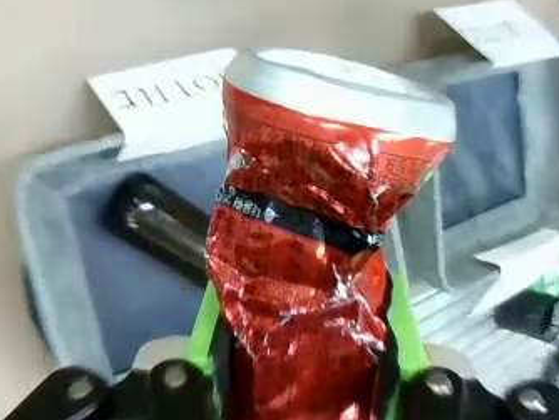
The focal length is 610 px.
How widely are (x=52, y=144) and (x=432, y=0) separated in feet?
1.418

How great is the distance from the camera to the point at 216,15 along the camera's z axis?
51.0cm

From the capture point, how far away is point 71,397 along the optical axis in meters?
0.104

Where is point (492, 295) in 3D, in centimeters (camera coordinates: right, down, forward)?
(24.2, 9.9, 65.9)

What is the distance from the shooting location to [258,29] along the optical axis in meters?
0.532

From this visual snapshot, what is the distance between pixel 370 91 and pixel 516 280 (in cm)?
61.4

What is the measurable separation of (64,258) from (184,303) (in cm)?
11.8

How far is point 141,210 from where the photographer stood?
45.0cm

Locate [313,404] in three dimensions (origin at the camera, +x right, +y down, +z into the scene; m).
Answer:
(0.008, 0.045, 0.136)

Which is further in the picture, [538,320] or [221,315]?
[538,320]

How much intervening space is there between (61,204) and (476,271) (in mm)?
416

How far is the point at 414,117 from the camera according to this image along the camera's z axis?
0.126 meters

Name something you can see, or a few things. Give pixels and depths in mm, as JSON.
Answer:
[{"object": "dented red can", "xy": [320, 305], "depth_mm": 133}]

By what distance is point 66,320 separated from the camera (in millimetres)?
426

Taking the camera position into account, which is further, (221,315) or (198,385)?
(221,315)

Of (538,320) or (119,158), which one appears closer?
(119,158)

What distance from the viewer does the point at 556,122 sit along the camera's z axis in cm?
69.9

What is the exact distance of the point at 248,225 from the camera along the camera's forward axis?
0.133 m
